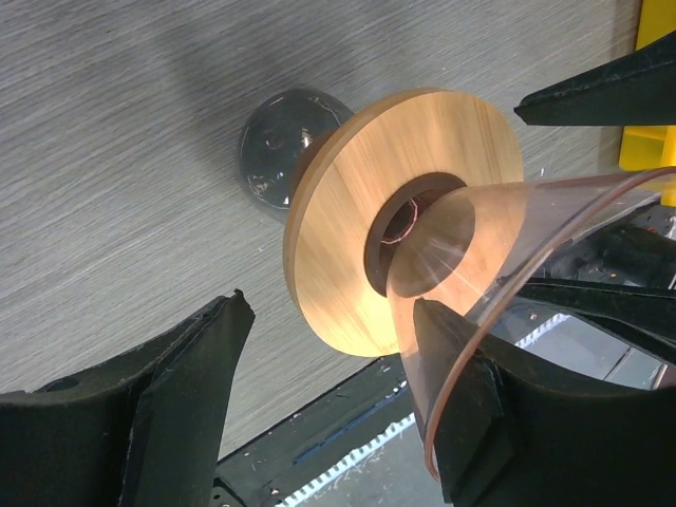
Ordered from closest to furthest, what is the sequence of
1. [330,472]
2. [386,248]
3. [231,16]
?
[386,248], [231,16], [330,472]

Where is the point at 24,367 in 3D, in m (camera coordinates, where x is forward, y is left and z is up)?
(0.271, 0.207, -0.074)

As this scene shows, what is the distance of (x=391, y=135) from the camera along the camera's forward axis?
5.74 inches

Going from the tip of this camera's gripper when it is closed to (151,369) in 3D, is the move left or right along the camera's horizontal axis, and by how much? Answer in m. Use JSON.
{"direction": "left", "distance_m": 0.034}

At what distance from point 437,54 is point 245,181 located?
0.551 feet

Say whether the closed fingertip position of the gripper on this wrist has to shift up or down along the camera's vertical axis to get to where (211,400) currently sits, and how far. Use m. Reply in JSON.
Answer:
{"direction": "down", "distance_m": 0.021}

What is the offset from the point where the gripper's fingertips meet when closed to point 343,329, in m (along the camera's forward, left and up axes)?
(0.026, -0.005, -0.013)

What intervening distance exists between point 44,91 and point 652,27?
46.8 cm

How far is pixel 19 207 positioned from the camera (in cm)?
23.1

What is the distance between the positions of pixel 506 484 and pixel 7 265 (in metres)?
0.282

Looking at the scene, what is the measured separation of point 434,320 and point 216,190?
199mm

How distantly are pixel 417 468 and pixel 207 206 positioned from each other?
0.451m

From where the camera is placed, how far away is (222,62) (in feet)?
0.800

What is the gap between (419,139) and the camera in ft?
0.502

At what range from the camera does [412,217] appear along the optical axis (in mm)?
169

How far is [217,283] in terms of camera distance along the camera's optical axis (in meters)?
0.305

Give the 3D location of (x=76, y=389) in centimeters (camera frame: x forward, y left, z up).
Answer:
(6.8, 4.4, -2.2)

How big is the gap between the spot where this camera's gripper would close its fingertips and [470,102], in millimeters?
94

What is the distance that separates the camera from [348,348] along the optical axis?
0.182 m

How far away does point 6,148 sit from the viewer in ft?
0.714

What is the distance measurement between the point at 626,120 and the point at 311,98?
7.24 inches

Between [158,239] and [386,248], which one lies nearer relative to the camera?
[386,248]

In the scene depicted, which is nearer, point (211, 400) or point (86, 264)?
point (211, 400)

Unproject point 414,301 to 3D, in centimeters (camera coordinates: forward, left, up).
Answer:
(14.1, -2.6, -1.6)

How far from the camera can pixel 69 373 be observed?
0.285m

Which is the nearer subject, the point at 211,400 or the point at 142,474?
the point at 142,474

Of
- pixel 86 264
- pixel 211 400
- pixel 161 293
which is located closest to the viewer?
pixel 211 400
